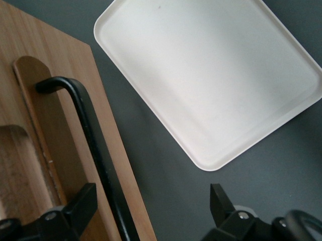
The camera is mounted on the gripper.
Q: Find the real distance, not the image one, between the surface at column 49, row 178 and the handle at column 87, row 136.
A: 3.9 centimeters
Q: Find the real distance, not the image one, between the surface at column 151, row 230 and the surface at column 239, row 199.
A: 22.8 centimeters
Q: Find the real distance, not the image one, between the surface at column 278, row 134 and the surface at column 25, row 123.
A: 38.1 centimeters
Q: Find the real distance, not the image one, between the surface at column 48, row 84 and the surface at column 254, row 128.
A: 34.0 centimeters
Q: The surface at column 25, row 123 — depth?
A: 13.4 centimeters
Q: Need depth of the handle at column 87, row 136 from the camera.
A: 14.8 centimeters
